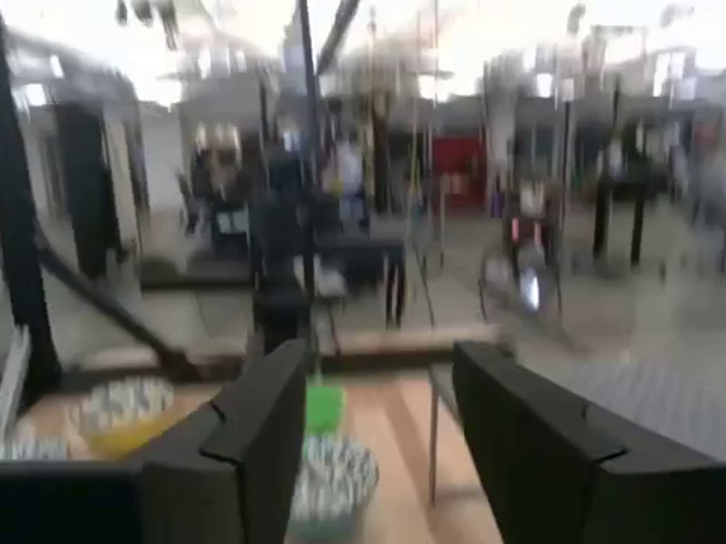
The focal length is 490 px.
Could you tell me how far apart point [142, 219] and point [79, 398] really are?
10.9 feet
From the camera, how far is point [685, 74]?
11.8 feet
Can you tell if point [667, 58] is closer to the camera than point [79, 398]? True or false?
False
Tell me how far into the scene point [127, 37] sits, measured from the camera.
11.9 feet
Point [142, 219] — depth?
12.1 feet
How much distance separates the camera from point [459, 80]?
12.4 feet
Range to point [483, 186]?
13.4 feet
